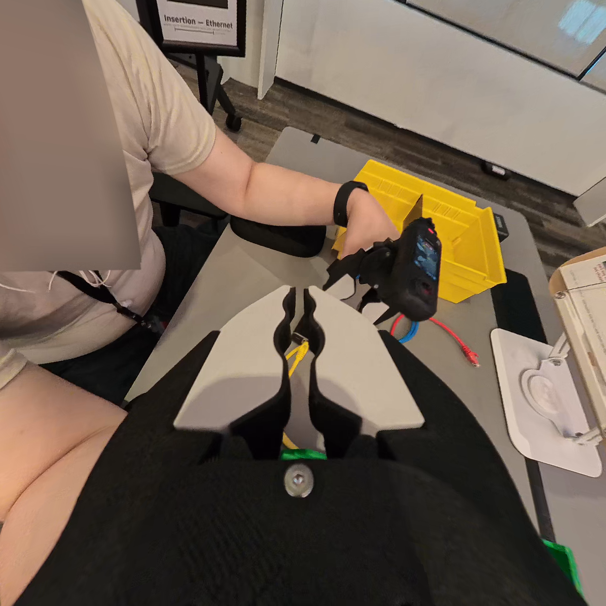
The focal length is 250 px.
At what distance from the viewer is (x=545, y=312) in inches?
22.47

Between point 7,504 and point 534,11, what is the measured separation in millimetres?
3371

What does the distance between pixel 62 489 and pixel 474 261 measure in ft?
2.18

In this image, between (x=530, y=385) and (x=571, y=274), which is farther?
(x=530, y=385)

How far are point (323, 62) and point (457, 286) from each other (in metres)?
2.75

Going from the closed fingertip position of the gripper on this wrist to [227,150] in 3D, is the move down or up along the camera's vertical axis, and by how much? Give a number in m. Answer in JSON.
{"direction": "up", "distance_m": 0.228}

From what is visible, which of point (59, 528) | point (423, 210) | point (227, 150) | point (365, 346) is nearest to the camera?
point (365, 346)

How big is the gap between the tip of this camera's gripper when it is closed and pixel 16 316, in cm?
35.0

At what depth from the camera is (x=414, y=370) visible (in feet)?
0.26

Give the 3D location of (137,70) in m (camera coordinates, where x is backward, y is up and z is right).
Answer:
(-0.284, 0.260, -0.185)

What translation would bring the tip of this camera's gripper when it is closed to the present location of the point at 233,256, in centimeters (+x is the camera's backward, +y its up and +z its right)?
(-31.1, 7.6, -12.3)

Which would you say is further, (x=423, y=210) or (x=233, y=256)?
(x=423, y=210)

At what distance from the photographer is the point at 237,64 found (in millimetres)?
2178

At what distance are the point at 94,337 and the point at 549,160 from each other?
3.72 m

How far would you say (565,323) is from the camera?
364 mm

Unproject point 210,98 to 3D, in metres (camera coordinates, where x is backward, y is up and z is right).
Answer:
(-1.316, 1.061, -0.478)

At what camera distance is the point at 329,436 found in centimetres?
7.6

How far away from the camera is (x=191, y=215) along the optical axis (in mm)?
1421

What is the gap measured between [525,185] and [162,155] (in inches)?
139.17

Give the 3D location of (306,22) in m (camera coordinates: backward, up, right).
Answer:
(-2.067, 2.280, 0.027)

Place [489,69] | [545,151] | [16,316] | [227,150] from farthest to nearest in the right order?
[545,151] → [489,69] → [227,150] → [16,316]

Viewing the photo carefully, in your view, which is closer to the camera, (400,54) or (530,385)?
(530,385)

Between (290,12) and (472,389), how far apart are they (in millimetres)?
2985

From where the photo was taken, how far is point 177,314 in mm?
381

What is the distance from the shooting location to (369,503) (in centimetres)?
4.7

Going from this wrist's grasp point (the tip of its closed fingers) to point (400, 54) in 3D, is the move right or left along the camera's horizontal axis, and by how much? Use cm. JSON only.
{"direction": "right", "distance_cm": 81.1}

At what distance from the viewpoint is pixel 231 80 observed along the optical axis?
2268mm
